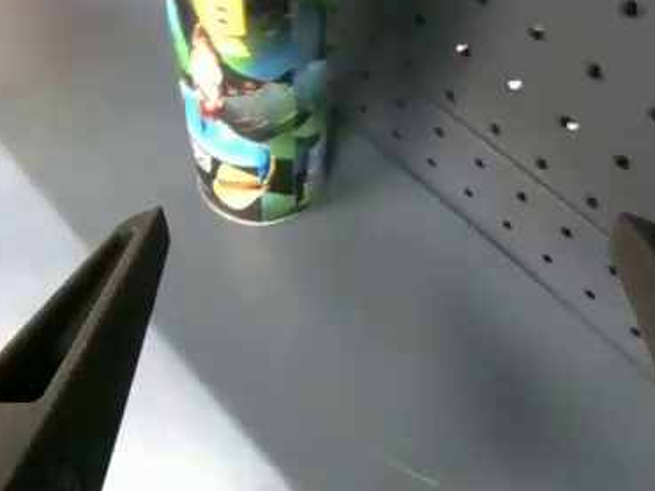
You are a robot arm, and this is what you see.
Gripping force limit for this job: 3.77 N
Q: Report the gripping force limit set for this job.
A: The gripping force limit is 3.77 N.
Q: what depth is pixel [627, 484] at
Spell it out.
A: Twenty-seven centimetres
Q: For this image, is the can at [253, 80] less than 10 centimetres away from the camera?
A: No
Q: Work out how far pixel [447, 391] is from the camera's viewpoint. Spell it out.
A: Twenty-nine centimetres
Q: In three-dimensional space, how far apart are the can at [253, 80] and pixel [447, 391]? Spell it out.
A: Seventeen centimetres
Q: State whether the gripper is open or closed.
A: The gripper is open, with its two fingers spread far apart.
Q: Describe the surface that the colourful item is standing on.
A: It is standing on a smooth, flat grey surface beside a panel with holes in it.
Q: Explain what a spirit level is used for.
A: A spirit level is used to check whether a surface is perfectly horizontal or vertical.
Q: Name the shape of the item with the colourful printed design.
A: An upright cylinder
